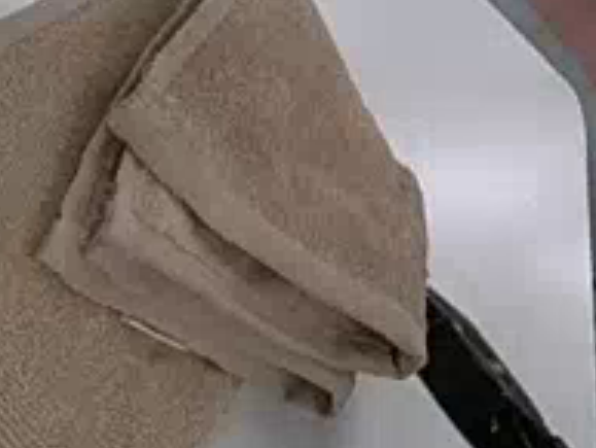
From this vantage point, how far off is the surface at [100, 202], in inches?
8.5 in

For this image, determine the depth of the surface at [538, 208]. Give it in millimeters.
613 mm

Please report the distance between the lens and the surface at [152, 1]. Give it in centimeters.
24.3 cm

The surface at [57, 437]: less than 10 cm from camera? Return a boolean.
false

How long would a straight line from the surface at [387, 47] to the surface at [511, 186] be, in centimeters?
19.4 cm

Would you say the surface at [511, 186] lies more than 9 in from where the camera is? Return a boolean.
true

